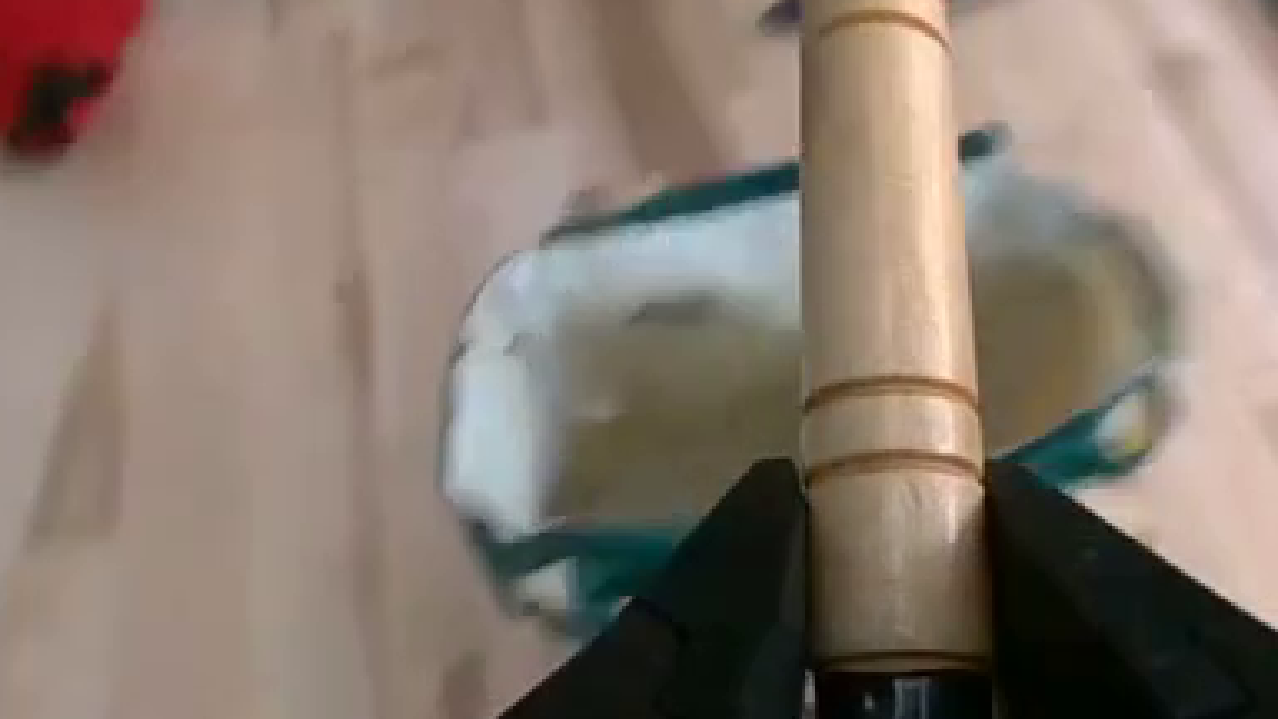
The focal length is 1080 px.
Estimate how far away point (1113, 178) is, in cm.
53.1
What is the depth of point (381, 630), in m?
0.38
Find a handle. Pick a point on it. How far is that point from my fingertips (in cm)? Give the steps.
Where the fingertips would meet: at (905, 498), depth ~ 10.9 cm
Handle: at (893, 454), depth ~ 9.7 cm
Forward = object depth - fingertip depth = 9.7 - 10.9 = -1.2 cm
Right of the fingertips ~ -0.2 cm
Down from the fingertips ~ -0.6 cm
Straight-line distance = sqrt(forward**2 + right**2 + down**2) = sqrt((-1.2)**2 + (-0.2)**2 + (-0.6)**2) = 1.4 cm
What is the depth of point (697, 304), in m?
0.33
